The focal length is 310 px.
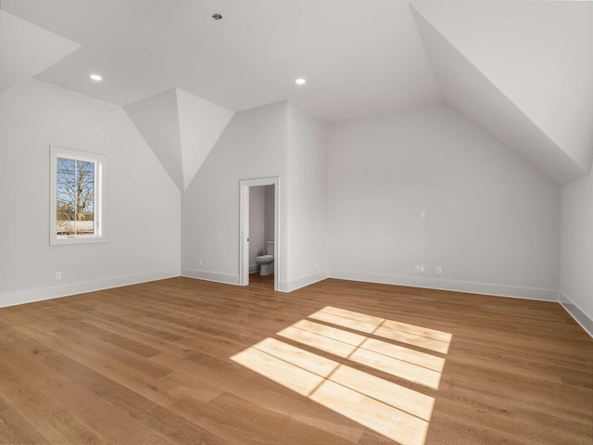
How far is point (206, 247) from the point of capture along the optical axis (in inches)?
250

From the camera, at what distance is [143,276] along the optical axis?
607cm

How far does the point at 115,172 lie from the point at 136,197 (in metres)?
0.58

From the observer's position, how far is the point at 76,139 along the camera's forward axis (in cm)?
513

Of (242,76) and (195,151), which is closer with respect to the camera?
(242,76)

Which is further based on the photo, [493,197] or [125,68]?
[493,197]

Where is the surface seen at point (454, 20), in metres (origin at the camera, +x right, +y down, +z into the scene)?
(1.46, -1.86, 2.87)

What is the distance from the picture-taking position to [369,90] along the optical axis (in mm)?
4844

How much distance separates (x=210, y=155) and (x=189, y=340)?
13.3ft

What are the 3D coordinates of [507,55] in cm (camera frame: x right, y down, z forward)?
(192, -153, 284)

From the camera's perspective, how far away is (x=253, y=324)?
11.9 feet

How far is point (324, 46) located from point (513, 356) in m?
3.69

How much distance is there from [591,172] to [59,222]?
7161mm

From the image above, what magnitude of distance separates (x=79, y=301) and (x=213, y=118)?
369 centimetres

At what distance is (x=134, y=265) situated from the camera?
234 inches

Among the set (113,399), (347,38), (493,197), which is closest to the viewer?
(113,399)

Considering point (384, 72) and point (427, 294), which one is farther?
point (427, 294)

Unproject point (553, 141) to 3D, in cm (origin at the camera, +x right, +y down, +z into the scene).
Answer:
(270, -85, 326)

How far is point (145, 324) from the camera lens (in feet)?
11.9

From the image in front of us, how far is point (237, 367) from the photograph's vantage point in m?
2.55

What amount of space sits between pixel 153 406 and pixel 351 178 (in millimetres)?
5234

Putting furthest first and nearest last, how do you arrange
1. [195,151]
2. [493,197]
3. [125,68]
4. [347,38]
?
[195,151] → [493,197] → [125,68] → [347,38]

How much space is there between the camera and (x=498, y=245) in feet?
16.3
